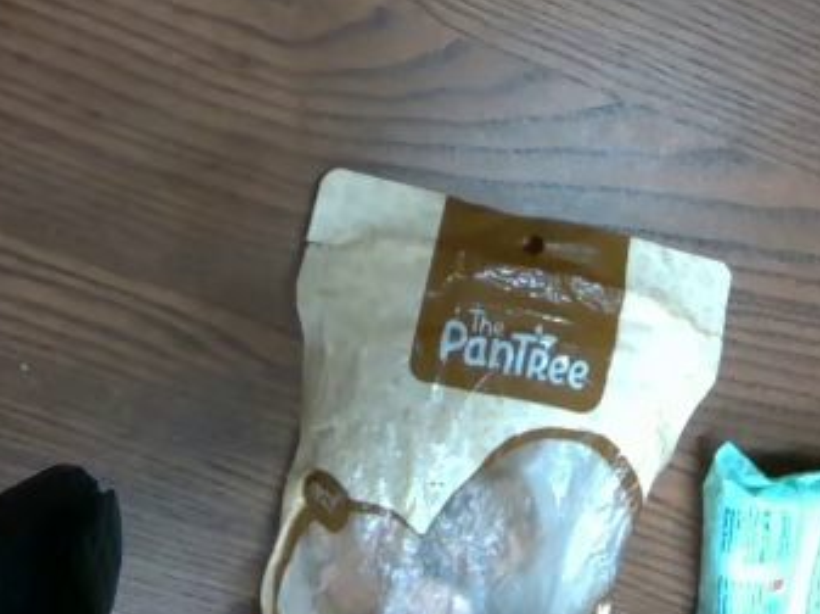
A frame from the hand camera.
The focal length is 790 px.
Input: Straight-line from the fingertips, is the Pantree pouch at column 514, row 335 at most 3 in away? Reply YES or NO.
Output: NO
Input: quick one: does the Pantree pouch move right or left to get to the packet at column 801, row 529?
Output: Right
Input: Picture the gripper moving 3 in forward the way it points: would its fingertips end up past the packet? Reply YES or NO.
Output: NO
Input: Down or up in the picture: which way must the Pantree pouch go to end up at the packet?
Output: Down
